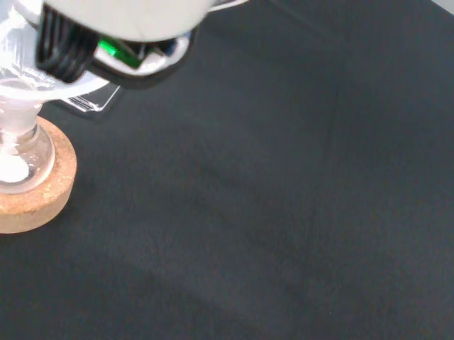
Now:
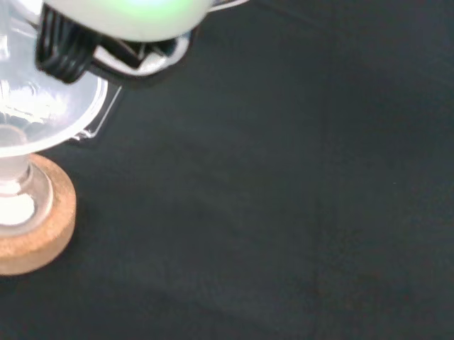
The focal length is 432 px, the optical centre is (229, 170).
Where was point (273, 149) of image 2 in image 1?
[275, 150]
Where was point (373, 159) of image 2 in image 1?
[370, 175]
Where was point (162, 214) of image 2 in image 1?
[158, 197]
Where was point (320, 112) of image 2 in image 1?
[325, 123]
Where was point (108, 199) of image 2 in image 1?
[107, 174]
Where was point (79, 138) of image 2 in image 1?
[85, 110]
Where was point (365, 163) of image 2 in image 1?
[362, 178]
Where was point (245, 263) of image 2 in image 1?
[233, 256]
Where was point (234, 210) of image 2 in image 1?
[229, 203]
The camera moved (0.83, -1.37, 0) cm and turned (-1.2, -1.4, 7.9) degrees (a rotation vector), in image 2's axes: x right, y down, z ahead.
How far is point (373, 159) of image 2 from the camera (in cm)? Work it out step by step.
Match in image 1: (370, 175)
Lens distortion: small
With the camera's turn undone = (370, 175) rotated by (1.2, 1.4, -7.9) degrees = (381, 146)
Shift in y = 146 − 159 = -13 px
Pixels from centre = 146 − 170 = -24 px
Depth = (focal length × move down − pixels from centre × move ahead) ÷ shift = (432 × (-1.37) − (-24) × 0) ÷ (-13) = (-591.84 − 0) ÷ (-13) = -591.84 ÷ (-13) = 45.5 cm
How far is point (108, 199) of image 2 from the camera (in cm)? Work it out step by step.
Match in image 1: (107, 174)
Lens distortion: small
With the camera's turn undone = (107, 174) rotated by (1.2, 1.4, -7.9) degrees = (119, 181)
Shift in y = 181 − 199 = -18 px
Pixels from centre = 181 − 170 = 11 px
Depth = (focal length × move down − pixels from centre × move ahead) ÷ shift = (432 × (-1.37) − 11 × 0) ÷ (-18) = (-591.84 − 0) ÷ (-18) = -591.84 ÷ (-18) = 32.9 cm
